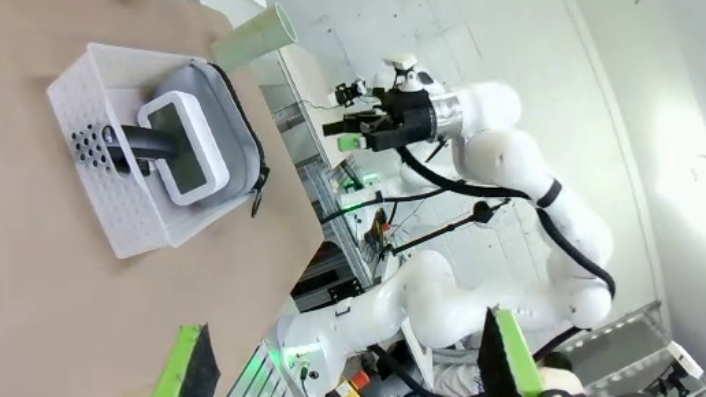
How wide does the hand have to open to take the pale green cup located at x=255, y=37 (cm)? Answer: I'd say 7 centimeters.
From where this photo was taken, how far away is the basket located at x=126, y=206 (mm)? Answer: Around 460 millimeters.
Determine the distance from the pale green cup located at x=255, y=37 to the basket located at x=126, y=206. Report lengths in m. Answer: About 0.57 meters apart.
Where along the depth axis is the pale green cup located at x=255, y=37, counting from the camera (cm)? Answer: 94 centimeters, roughly.
